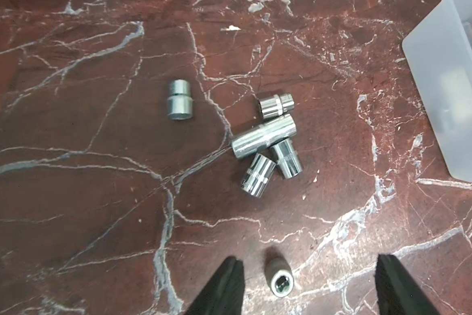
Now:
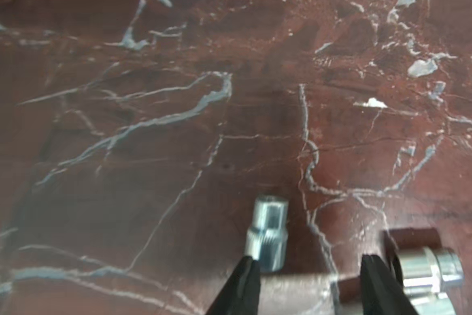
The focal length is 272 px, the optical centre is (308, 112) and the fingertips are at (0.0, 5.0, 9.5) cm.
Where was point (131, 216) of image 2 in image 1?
[85, 115]
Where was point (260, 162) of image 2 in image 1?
[169, 69]
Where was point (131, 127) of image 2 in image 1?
[78, 60]
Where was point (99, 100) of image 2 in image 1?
[52, 47]
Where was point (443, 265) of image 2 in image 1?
[283, 99]
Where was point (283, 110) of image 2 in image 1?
[178, 38]
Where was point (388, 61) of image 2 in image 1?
[235, 5]
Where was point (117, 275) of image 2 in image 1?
[79, 155]
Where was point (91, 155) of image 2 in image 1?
[50, 81]
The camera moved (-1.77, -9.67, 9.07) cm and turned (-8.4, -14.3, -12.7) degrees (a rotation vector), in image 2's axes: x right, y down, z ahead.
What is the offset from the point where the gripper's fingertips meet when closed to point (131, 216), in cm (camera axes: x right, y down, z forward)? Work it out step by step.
Same point in image 1: (85, 115)
Lens distortion: small
Without the rotation = (85, 115) rotated by (8.4, 14.3, 12.7) degrees = (186, 41)
Shift in y = 41 - 216 = -175 px
Pixels from centre = 41 - 112 = -71 px
Depth = (focal length × move down - pixels from centre × move ahead) / shift = (272 × (-9.67) - (-71) × 9.07) / (-175) = (-2630.24 - (-643.97)) / (-175) = -1986.27 / (-175) = 11.4 cm
Right of the camera ≈ -7.4 cm
Down from the camera ≈ 4.1 cm
Offset = (right, down, depth) - fingertips = (-7.4, 4.1, 11.4) - (0.0, 5.0, 9.5) = (-7.4, -0.9, 1.9) cm
Between the fingers? no
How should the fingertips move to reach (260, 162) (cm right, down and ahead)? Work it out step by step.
Same point in image 1: (169, 69)
Lens distortion: small
Without the rotation = (169, 69) rotated by (8.4, 14.3, 12.7) degrees = (258, 11)
Shift in y = 11 - 162 = -151 px
Pixels from centre = 11 - 112 = -101 px
Depth = (focal length × move down - pixels from centre × move ahead) / shift = (272 × (-9.67) - (-101) × 9.07) / (-151) = (-2630.24 - (-916.07)) / (-151) = -1714.17 / (-151) = 11.4 cm
Right of the camera ≈ -2.0 cm
Down from the camera ≈ 1.9 cm
Offset = (right, down, depth) - fingertips = (-2.0, 1.9, 11.4) - (0.0, 5.0, 9.5) = (-2.0, -3.1, 1.9) cm
Between the fingers? no
